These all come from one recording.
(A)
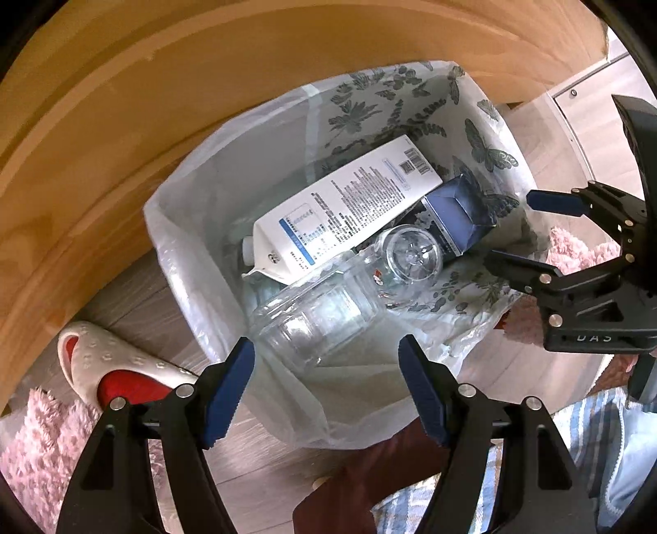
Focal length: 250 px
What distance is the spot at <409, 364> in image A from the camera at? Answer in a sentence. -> The z-distance from the camera to the spot at <409, 364> in image A is 9.5 cm.
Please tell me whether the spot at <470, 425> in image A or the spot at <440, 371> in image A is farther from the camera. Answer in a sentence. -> Seen from the camera, of the spot at <470, 425> in image A and the spot at <440, 371> in image A the further one is the spot at <440, 371> in image A.
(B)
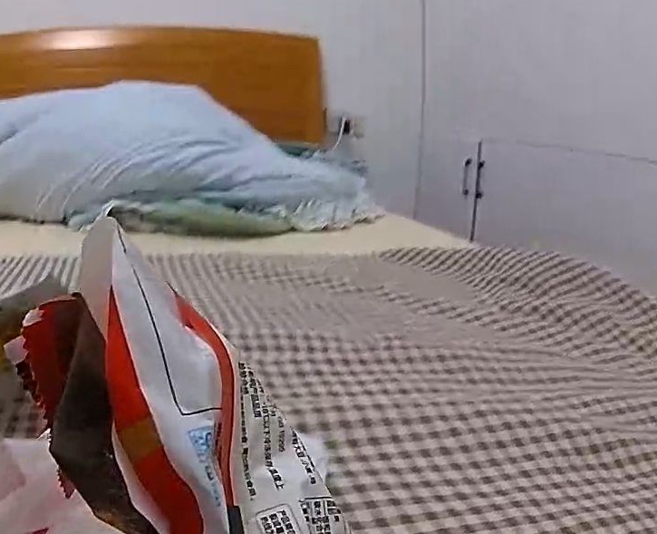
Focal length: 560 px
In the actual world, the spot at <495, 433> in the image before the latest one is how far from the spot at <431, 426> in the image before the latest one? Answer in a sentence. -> The real-world distance between the spot at <495, 433> in the image before the latest one and the spot at <431, 426> in the image before the latest one is approximately 2.4 cm.
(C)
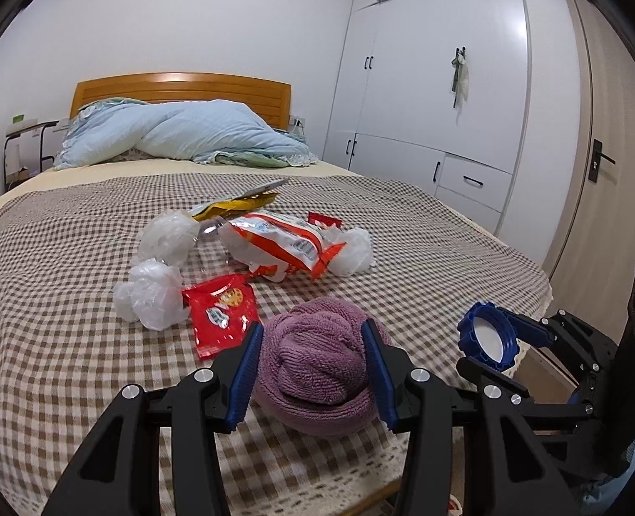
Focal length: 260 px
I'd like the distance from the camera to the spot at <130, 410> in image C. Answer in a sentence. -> The estimated depth of the spot at <130, 410> in image C from the camera is 5.0 cm.
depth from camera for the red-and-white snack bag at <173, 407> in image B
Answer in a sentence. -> The estimated depth of the red-and-white snack bag at <173, 407> in image B from the camera is 10.3 cm.
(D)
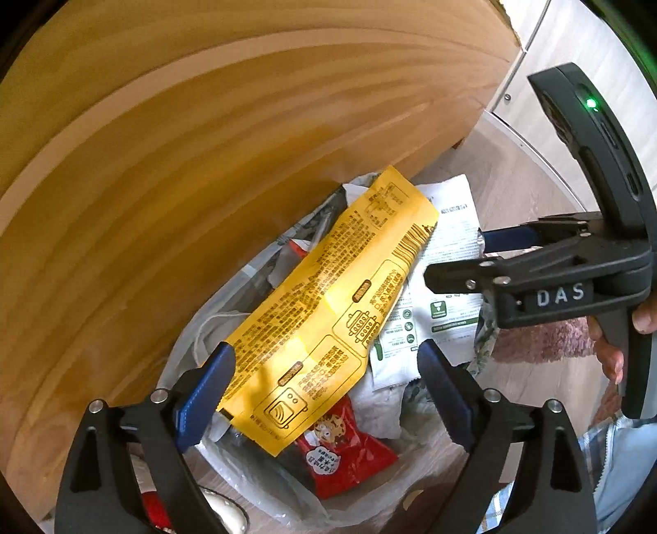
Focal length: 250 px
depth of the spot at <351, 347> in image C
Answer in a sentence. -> Looking through the camera, the spot at <351, 347> in image C is about 10.6 cm away.
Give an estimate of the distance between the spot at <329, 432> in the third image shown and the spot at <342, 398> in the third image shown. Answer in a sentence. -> A straight line from the spot at <329, 432> in the third image shown to the spot at <342, 398> in the third image shown would be 2.0 cm long.
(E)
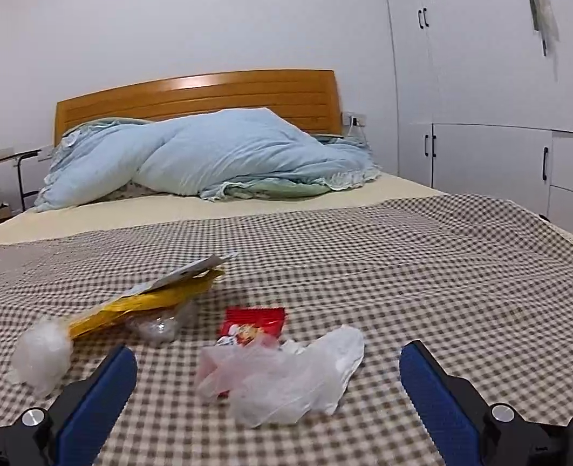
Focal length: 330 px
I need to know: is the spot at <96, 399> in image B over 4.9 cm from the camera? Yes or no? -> Yes
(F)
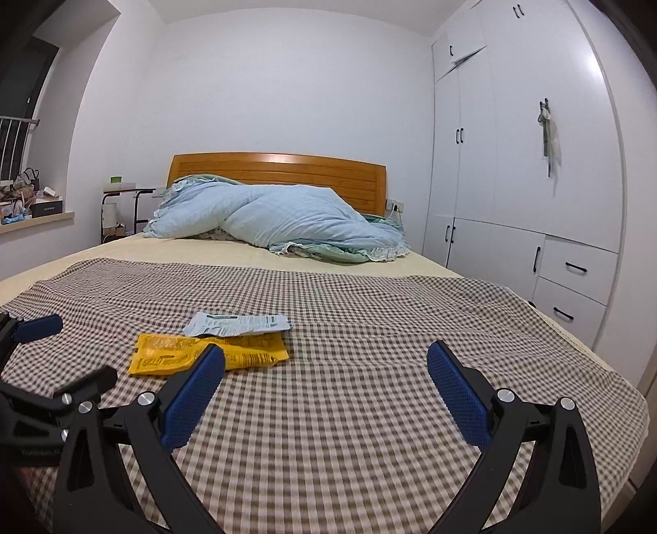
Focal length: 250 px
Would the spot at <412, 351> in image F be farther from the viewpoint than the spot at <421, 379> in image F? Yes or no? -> Yes
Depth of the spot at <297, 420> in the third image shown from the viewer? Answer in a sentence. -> From the look of it, the spot at <297, 420> in the third image shown is 9.3 cm from the camera.
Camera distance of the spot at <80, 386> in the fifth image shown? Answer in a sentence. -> Along the camera's viewing axis, the spot at <80, 386> in the fifth image shown is 6.6 cm out.
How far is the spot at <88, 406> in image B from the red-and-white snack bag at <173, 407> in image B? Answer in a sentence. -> The distance of the spot at <88, 406> in image B from the red-and-white snack bag at <173, 407> in image B is about 2.0 cm.
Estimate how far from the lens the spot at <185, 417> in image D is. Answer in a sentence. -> The distance from the camera to the spot at <185, 417> in image D comes out to 6.3 cm.
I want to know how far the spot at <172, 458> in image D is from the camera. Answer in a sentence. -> Measured from the camera, the spot at <172, 458> in image D is 4.3 cm away.
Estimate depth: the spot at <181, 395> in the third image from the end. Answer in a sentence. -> The z-distance from the camera to the spot at <181, 395> in the third image from the end is 7.0 cm.
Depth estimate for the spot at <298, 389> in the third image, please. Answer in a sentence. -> The camera is separated from the spot at <298, 389> in the third image by 9.4 cm.
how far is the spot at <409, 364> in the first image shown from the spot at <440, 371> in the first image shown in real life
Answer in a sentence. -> The vector from the spot at <440, 371> in the first image shown to the spot at <409, 364> in the first image shown has a length of 1.6 cm.
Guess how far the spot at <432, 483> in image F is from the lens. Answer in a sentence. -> The spot at <432, 483> in image F is at a depth of 11.0 cm.
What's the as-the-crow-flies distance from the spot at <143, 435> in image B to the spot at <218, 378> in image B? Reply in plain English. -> Straight-line distance, the spot at <143, 435> in image B to the spot at <218, 378> in image B: 2.3 cm.
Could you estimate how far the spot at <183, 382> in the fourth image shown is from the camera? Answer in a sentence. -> From the lens, the spot at <183, 382> in the fourth image shown is about 7.7 cm away.
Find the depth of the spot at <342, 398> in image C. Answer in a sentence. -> The distance from the camera to the spot at <342, 398> in image C comes out to 9.3 cm.
